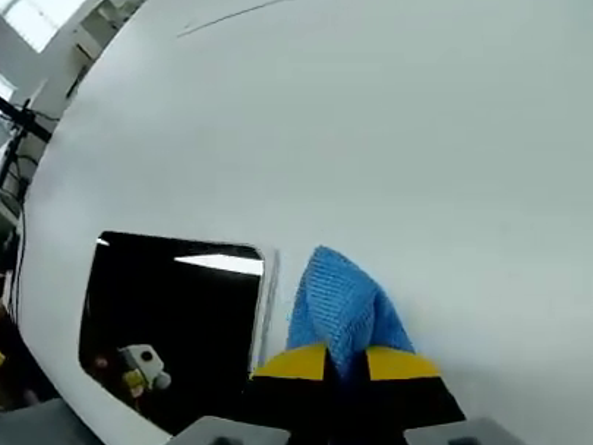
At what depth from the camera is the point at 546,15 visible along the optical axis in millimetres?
169

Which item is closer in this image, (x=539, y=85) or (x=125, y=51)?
(x=539, y=85)

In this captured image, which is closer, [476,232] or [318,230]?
[476,232]

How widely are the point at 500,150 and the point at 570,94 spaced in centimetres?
8.9

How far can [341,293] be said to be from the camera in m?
0.095

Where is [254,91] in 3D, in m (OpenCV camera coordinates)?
(-0.040, -0.117, 0.258)

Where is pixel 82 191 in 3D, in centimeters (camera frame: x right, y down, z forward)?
(-28.1, -3.7, 33.1)

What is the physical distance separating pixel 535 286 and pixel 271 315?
5.84 inches

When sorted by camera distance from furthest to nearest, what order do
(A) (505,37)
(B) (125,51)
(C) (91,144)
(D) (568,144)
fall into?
(B) (125,51)
(C) (91,144)
(A) (505,37)
(D) (568,144)

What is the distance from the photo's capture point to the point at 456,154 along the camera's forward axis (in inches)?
6.56

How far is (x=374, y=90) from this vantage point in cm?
20.8

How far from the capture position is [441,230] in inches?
6.12

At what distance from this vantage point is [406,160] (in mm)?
178

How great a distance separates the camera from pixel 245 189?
8.58 inches

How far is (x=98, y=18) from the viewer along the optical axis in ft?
9.848

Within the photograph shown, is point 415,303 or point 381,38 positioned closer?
point 415,303

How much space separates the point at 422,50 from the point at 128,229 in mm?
300

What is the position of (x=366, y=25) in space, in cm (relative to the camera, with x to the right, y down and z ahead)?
(6.2, -18.4, 24.0)

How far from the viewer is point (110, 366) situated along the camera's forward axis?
0.687ft

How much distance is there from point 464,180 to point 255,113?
0.564 ft

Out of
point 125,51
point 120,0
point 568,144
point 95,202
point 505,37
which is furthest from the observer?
point 120,0

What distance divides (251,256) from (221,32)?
12.12 inches

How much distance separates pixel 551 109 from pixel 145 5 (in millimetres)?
914
